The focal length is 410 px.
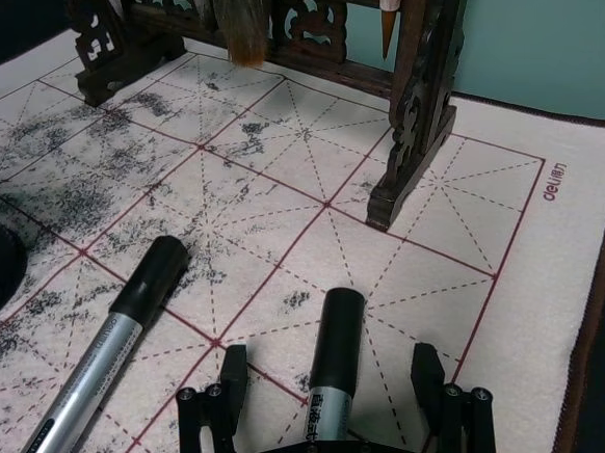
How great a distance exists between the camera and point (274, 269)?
0.705 ft

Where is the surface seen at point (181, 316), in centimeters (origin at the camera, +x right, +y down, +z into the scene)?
(-6.0, 4.4, 20.2)

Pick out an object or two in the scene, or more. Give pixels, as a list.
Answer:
- water-based marker (334,331)

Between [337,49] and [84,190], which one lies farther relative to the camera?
[84,190]

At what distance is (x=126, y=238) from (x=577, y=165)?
27.2 centimetres

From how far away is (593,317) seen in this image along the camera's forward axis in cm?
17.9

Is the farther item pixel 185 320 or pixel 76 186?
pixel 76 186

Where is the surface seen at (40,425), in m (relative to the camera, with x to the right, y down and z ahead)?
(-0.102, 0.078, 0.159)

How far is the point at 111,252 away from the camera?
0.23m

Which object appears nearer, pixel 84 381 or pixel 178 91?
pixel 84 381

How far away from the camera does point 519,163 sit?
9.78 inches

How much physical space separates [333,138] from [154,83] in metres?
0.17

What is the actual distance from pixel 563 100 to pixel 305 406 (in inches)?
10.14

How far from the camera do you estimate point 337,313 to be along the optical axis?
0.18 metres

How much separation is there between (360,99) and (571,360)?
0.22 meters

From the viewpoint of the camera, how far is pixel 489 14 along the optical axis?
0.850 ft

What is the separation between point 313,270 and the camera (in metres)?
0.21

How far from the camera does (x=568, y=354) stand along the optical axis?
0.17 m
